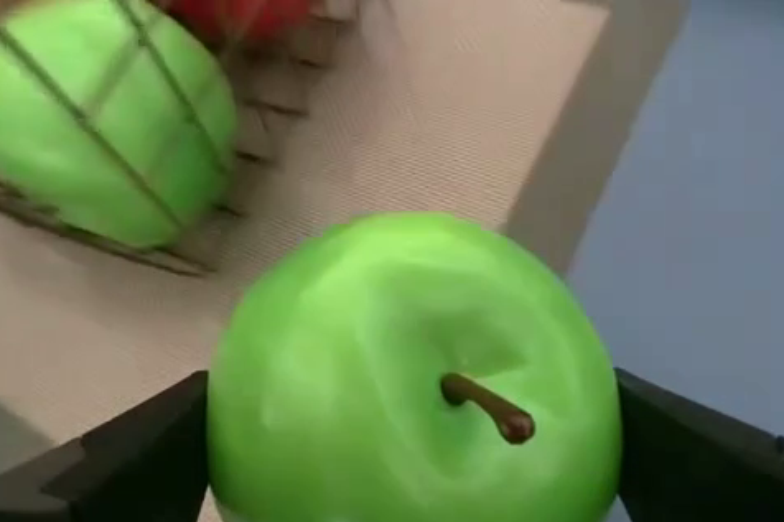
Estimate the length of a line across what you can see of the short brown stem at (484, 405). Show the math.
True span ≈ 1.5 cm
Edge pixels: (442, 377), (531, 436)
Span in the image = √((531 − 442)² + (436 − 377)²) = 107 px
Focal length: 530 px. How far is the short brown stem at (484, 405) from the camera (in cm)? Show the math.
Depth = focal length × true span ÷ span in the image = 530 × 1.5 ÷ 107 = 7.4 cm
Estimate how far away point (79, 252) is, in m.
0.222
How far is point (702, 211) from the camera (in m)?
0.161
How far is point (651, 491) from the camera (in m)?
0.085
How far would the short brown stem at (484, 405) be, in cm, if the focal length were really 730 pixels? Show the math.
Depth = focal length × true span ÷ span in the image = 730 × 1.5 ÷ 107 = 10.2 cm
